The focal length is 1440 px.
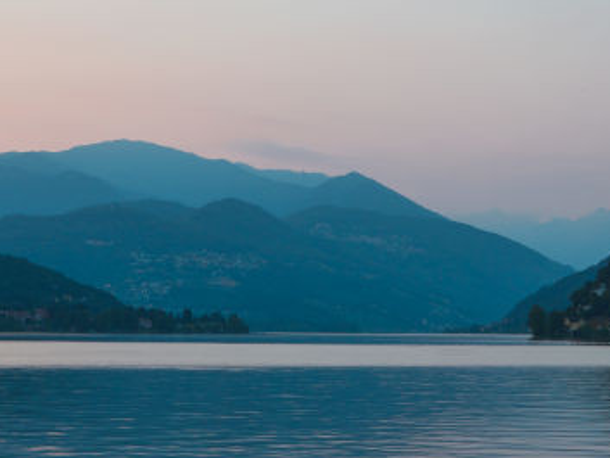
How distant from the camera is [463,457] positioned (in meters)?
72.2

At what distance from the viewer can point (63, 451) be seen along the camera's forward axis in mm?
72973

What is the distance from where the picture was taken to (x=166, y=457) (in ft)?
232

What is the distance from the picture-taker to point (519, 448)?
78246 mm

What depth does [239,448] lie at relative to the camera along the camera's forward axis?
76738 millimetres
